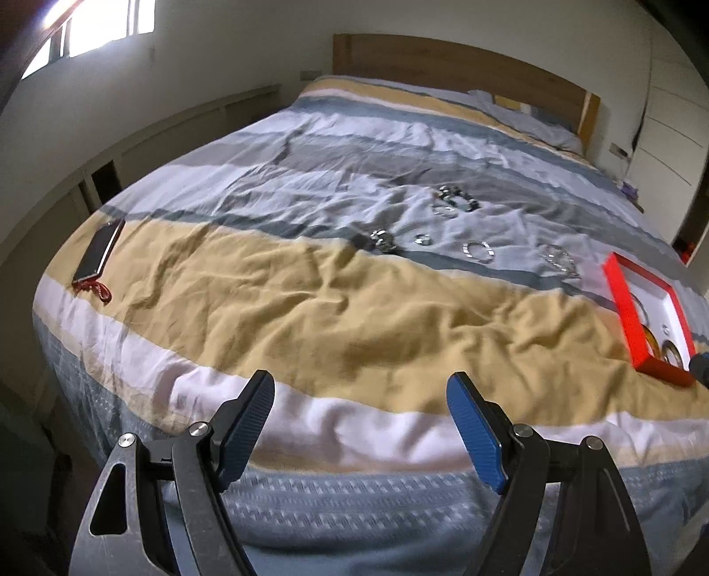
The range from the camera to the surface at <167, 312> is 23.3 cm.
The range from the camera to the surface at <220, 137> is 124.6 cm.
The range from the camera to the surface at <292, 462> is 16.0 cm.
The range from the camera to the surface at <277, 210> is 34.1 cm.
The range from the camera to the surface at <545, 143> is 106.4 cm.
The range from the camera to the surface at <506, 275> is 28.9 cm.
